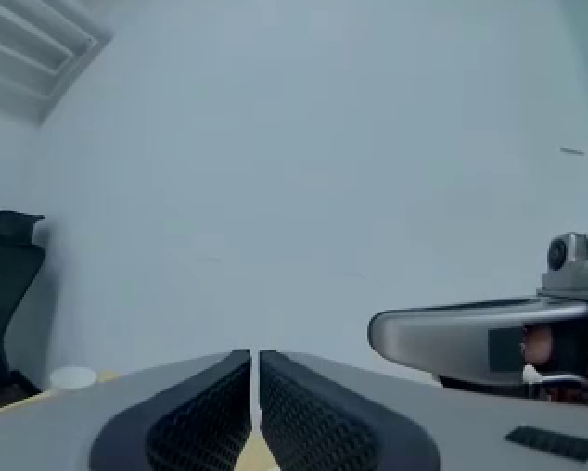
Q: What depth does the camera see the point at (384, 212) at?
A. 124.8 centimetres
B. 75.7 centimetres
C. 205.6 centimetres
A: B.
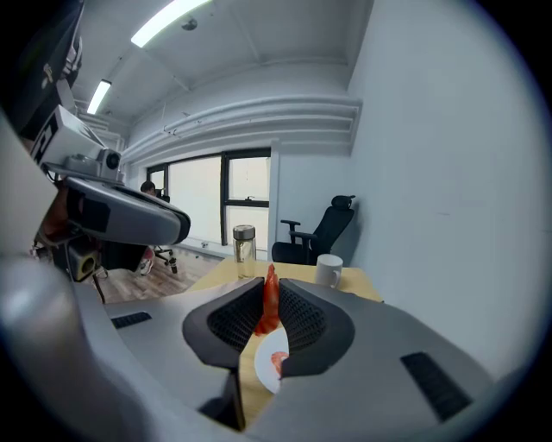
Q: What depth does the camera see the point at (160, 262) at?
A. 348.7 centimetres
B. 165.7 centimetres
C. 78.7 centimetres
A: B.
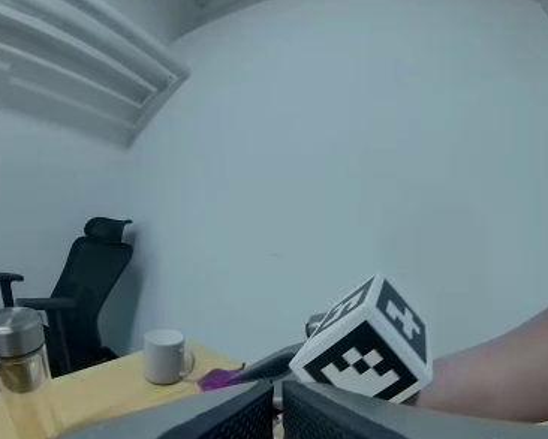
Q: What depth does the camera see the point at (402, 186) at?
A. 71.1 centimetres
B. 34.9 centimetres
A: A.
